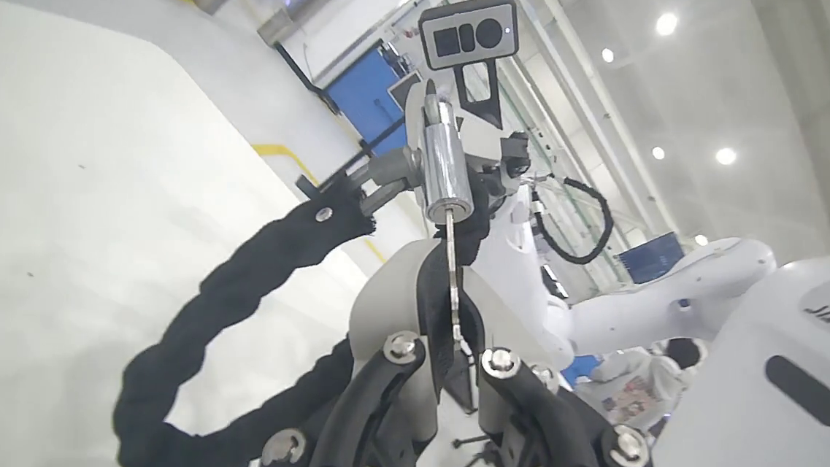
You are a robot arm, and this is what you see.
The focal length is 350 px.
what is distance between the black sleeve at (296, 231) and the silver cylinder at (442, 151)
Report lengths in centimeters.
About 7.5 centimeters.
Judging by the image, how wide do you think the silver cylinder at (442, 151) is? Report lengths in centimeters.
About 1.6 centimeters.
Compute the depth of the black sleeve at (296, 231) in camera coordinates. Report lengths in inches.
About 6.1 inches.
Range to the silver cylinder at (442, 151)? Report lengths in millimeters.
About 130 millimeters.
